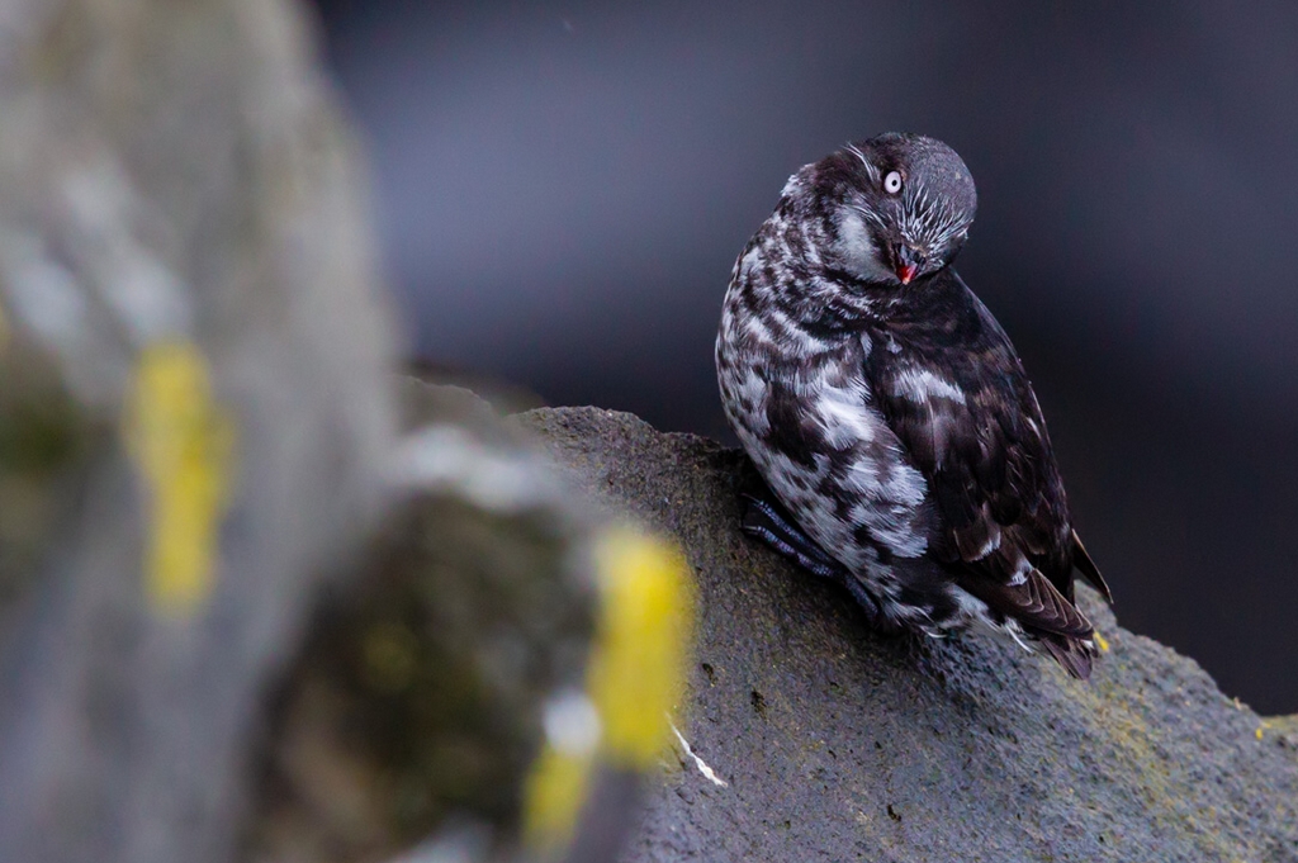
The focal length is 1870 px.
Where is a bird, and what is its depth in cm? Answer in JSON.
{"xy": [899, 409], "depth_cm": 42.6}
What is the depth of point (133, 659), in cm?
25.0
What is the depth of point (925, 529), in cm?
42.9
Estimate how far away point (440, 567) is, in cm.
26.1
